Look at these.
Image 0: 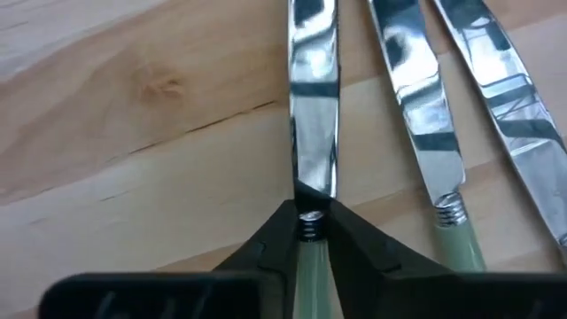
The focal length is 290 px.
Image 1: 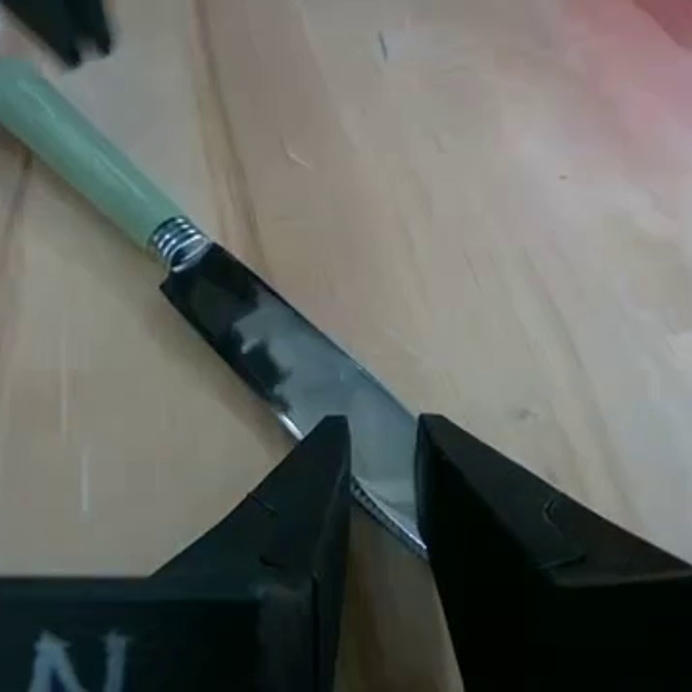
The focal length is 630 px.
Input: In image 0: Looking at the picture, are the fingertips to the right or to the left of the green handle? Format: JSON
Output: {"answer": "left"}
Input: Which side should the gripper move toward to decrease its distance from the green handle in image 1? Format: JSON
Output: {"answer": "left"}
